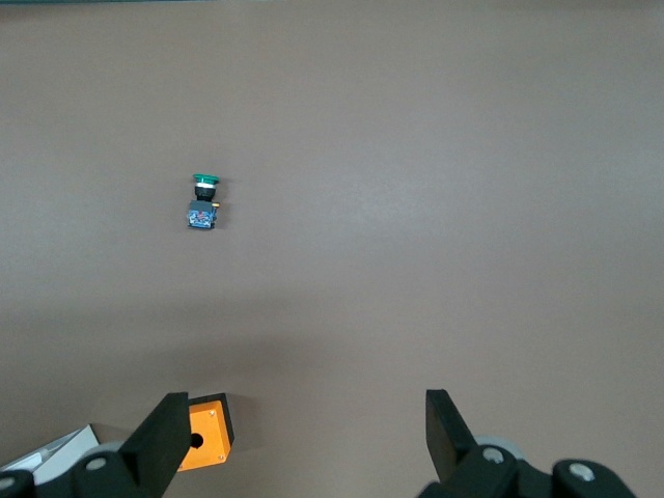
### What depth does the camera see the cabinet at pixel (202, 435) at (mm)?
568 millimeters

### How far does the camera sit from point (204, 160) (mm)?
606 millimeters

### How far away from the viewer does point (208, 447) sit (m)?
0.568 meters

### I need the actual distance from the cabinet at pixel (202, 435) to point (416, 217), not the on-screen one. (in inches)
17.6 inches

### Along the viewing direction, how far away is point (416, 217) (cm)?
62.0 centimeters

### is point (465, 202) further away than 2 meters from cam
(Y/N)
N

